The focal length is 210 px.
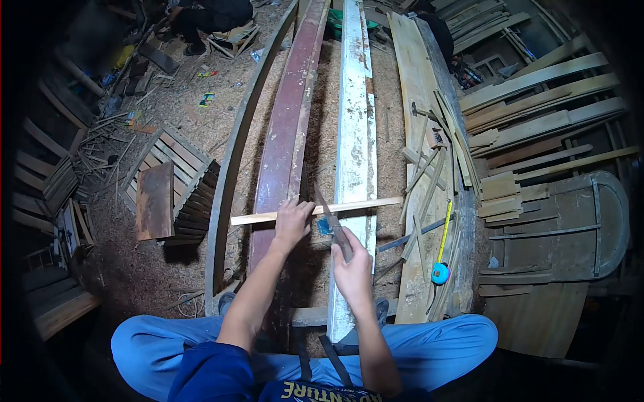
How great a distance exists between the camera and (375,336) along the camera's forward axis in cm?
30.0

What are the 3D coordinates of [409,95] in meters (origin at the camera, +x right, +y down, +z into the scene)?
(0.370, -0.519, 0.816)

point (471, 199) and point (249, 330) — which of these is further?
point (471, 199)

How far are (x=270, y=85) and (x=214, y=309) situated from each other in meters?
1.376

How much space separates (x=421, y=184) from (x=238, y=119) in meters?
0.719

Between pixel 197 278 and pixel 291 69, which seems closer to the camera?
pixel 291 69

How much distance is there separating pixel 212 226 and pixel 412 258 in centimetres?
68.2

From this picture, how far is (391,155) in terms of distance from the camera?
118.6cm

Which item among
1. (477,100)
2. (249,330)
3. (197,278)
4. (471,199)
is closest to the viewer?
(249,330)

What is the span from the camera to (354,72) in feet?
2.428

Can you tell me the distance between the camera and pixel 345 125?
68.2 cm

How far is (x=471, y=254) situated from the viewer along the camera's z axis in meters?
0.754

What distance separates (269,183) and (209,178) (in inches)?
14.12

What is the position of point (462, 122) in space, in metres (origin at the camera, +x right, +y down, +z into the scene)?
(0.722, -0.457, 0.887)

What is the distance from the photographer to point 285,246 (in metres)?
0.471

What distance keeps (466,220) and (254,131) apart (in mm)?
1233

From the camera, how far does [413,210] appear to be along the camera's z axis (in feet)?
2.340

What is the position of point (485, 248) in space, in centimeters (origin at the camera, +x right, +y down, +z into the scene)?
(151.5, 40.8, 155.8)

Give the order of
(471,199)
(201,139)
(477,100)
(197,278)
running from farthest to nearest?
(477,100), (201,139), (197,278), (471,199)

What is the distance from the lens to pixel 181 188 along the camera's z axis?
672 millimetres

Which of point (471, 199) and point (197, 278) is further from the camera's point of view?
point (197, 278)

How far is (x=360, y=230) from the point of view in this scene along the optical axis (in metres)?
0.643

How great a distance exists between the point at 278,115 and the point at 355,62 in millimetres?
466
